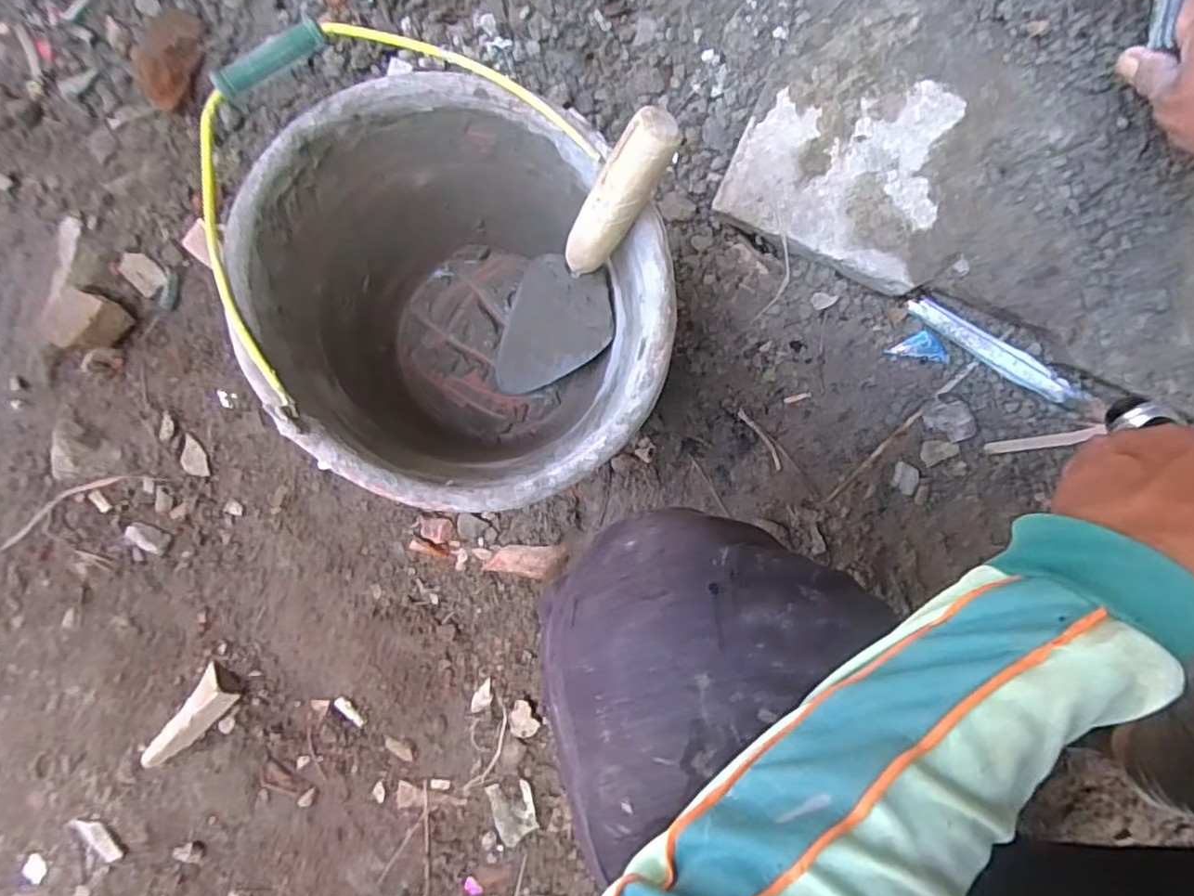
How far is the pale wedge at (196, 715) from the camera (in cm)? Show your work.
Edges: (220, 667), (145, 769)
Real span ≈ 13.6 cm
Span in pixels = sqrt((220 - 145)^2 + (769 - 667)^2) = 127 px
Focal length ≈ 620 px
Depth = focal length * real span / span in pixels = 620 * 13.6 / 127 = 66.4 cm
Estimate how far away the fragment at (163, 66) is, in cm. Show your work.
Edges: (166, 7), (166, 112)
Real span ≈ 10.0 cm
Span in pixels = 112 - 7 = 105 px
Depth = focal length * real span / span in pixels = 620 * 10.0 / 105 = 59.0 cm
